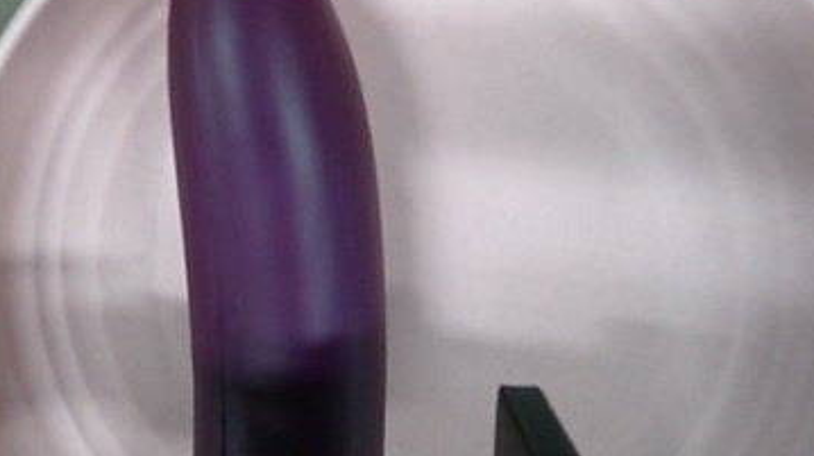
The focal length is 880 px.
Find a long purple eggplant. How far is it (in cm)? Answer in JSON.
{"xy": [268, 110], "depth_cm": 15.3}
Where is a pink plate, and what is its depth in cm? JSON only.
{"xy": [660, 207], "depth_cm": 18.7}
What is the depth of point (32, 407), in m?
0.196
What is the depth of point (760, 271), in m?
0.182
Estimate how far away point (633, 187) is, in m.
0.187
